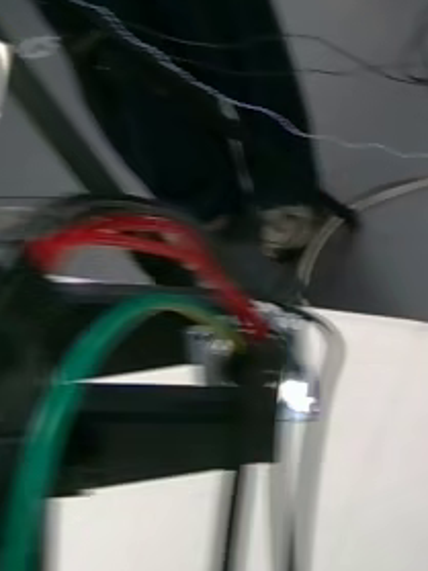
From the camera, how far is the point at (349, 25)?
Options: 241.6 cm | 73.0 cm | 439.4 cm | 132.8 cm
241.6 cm
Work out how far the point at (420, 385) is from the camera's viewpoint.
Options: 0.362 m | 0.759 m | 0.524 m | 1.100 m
0.524 m
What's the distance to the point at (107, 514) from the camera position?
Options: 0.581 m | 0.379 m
0.581 m
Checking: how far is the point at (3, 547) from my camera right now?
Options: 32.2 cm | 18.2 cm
18.2 cm
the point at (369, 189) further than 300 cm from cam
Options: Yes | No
No
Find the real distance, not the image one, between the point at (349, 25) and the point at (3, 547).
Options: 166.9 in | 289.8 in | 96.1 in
96.1 in
